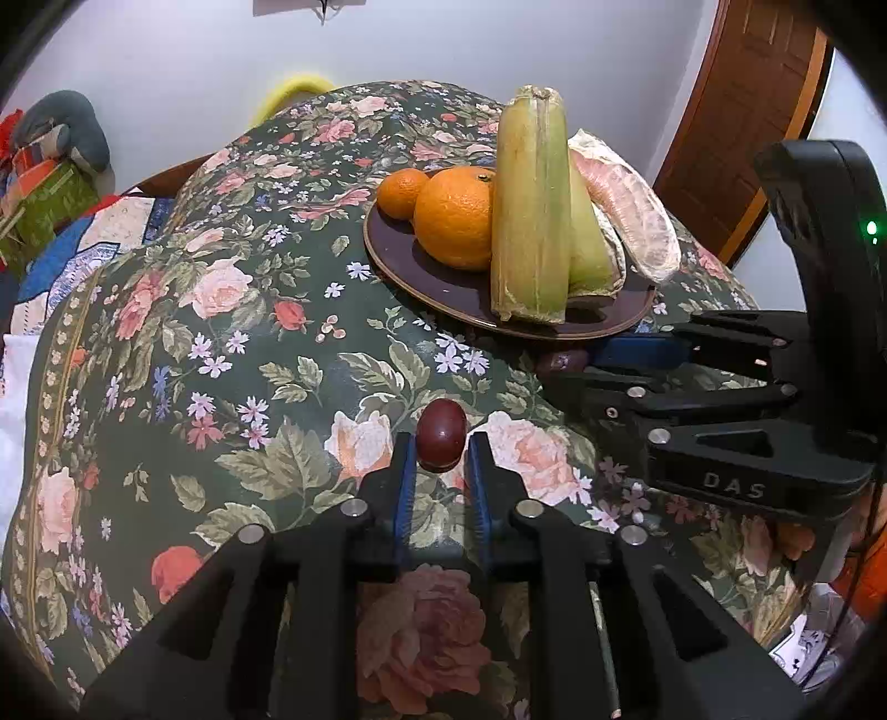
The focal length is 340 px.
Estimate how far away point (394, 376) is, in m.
0.147
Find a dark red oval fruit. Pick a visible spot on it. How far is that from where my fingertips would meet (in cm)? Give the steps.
Where the fingertips would meet: pixel (443, 445), depth ≈ 13.1 cm
Dark red oval fruit: pixel (442, 426), depth ≈ 11.9 cm
Forward = object depth - fingertip depth = 11.9 - 13.1 = -1.2 cm
Right of the fingertips ≈ -0.1 cm
Down from the fingertips ≈ -1.0 cm
Straight-line distance = sqrt(forward^2 + right^2 + down^2) = sqrt((-1.2)^2 + (-0.1)^2 + (-1.0)^2) = 1.6 cm
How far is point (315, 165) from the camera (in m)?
0.345
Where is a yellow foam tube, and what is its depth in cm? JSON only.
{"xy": [300, 83], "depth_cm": 87.6}
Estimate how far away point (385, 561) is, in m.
0.065
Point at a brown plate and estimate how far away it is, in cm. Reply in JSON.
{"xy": [460, 293], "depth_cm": 18.0}
